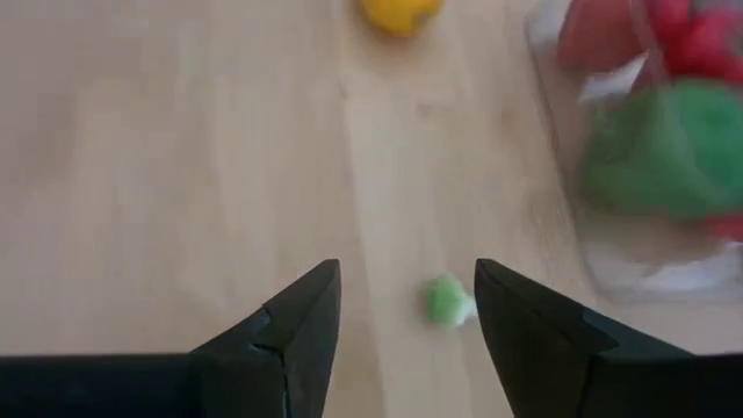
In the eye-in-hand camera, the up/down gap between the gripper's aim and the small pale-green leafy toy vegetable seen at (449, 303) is 2.3 in down.
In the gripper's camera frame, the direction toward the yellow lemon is up.
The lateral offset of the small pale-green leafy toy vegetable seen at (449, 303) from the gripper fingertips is 1.1 in right.
